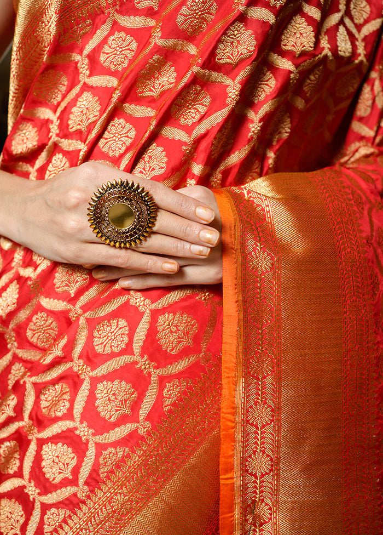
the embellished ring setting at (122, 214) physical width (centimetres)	5
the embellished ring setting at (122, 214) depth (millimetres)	423
